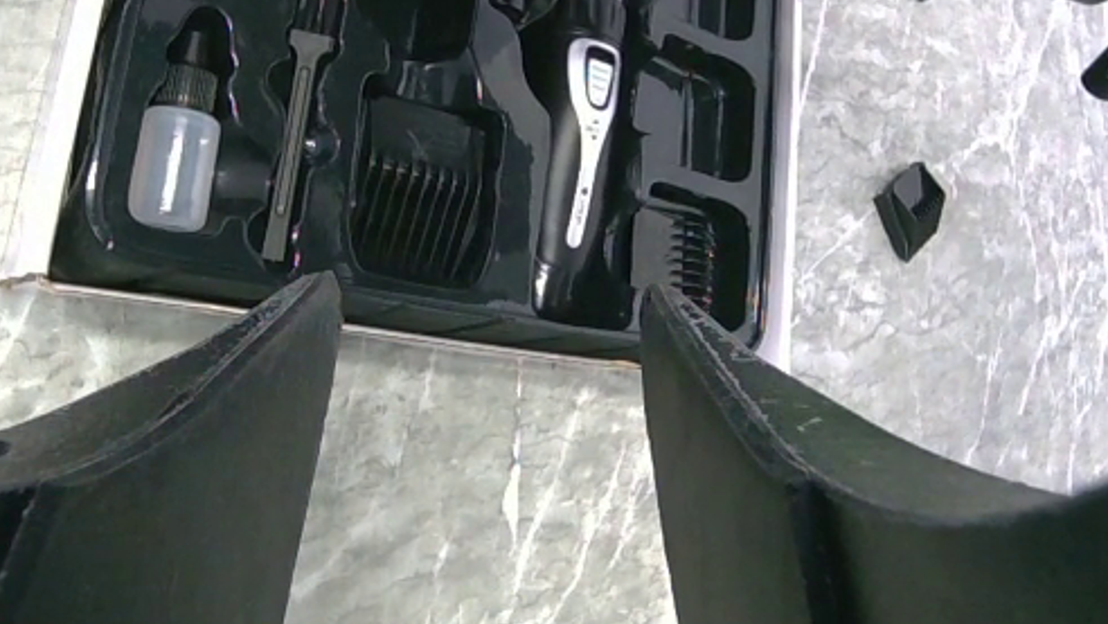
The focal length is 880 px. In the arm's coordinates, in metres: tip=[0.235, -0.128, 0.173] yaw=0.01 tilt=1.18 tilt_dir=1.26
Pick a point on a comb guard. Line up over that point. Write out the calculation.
Comb guard: at (420, 201)
Going straight down, the gripper lands at: (192, 325)
Offset right in the picture ≈ 0.052 m
Offset up in the picture ≈ 0.039 m
Picture right, in the arm's axes = (cos(yaw), sin(yaw)) = (cos(0.01), sin(0.01)) = (1.000, 0.010)
Picture up, in the arm's axes = (-sin(yaw), cos(yaw)) = (-0.010, 1.000)
Move = offset right × picture right + offset up × picture up = 0.052 × (1.000, 0.010) + 0.039 × (-0.010, 1.000) = (0.052, 0.040) m
Goal = tip + move = (0.235, -0.128) + (0.052, 0.040) = (0.287, -0.088) m
Distance to move = √(0.052² + 0.040²) = 0.066 m
Already lined up (within 0.02 m)? 0.066 ≥ 0.02, so no
